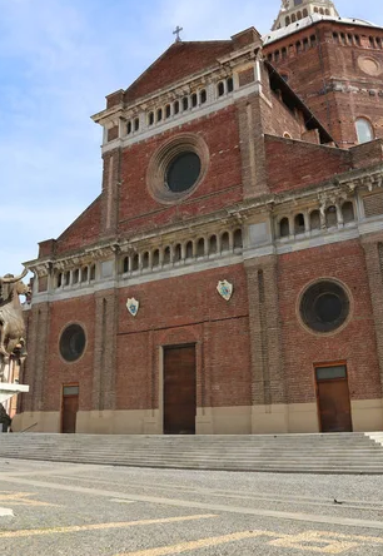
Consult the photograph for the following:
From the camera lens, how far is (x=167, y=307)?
1020 inches

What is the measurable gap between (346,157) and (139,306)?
12.1m

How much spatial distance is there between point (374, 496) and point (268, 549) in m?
5.80

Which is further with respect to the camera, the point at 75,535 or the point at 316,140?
the point at 316,140

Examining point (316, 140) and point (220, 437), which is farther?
point (316, 140)

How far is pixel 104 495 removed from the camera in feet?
32.5

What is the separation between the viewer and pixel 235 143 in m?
25.9

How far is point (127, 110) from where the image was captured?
31170mm

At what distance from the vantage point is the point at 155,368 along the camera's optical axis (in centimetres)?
2573

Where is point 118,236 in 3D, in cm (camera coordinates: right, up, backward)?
(-401, 231, -2879)

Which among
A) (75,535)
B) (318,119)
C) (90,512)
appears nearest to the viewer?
(75,535)

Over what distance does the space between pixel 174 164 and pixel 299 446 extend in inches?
667

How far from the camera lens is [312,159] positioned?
23.3 m

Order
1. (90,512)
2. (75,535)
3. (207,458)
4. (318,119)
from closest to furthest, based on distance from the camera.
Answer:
1. (75,535)
2. (90,512)
3. (207,458)
4. (318,119)

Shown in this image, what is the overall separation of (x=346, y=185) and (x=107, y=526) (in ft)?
58.9

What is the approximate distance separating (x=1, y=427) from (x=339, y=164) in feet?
76.9

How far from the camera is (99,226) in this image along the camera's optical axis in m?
30.3

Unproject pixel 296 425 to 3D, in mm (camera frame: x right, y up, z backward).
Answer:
(4026, -5656, -21224)

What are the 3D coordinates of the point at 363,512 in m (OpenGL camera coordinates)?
(2.52, -3.43, -8.19)

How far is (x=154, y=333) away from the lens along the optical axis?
26.2 m

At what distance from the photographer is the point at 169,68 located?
99.2 ft

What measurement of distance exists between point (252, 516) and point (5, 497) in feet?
13.6

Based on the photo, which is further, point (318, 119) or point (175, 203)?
point (318, 119)
